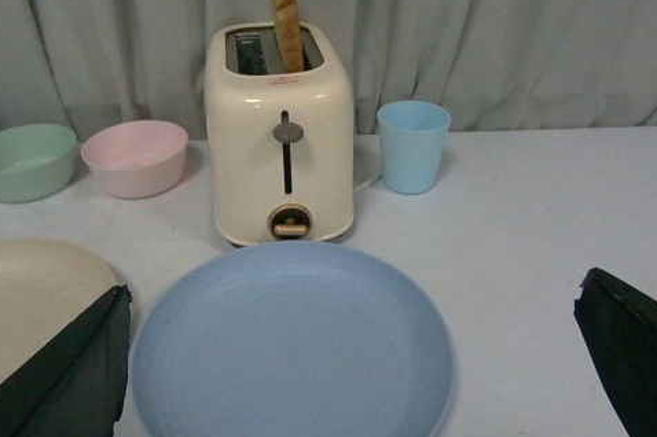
The separation between the fingertips and the cream toaster measures 343 mm.
The horizontal and vertical correction to target the plate at pixel (292, 364) is 6 mm to the left and 256 mm down.
Along the gripper's pointing direction, the plate at pixel (292, 364) lies ahead of the fingertips by 197 mm.
